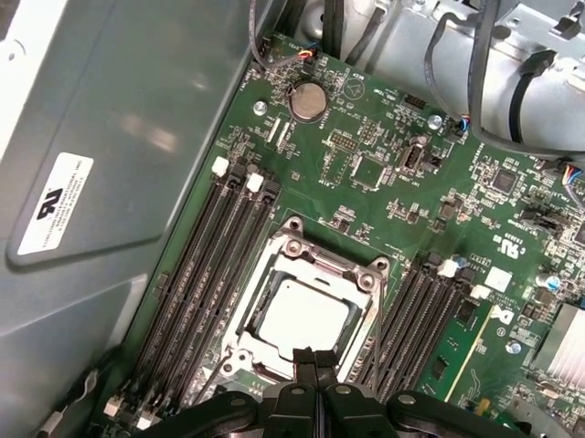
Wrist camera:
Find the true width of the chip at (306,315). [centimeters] 4.4
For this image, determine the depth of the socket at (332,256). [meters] 0.206
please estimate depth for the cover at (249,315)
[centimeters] 20.7
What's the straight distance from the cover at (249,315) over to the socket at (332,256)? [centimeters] 5.8
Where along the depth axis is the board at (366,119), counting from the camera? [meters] 0.208
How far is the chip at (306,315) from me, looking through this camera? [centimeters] 20.4
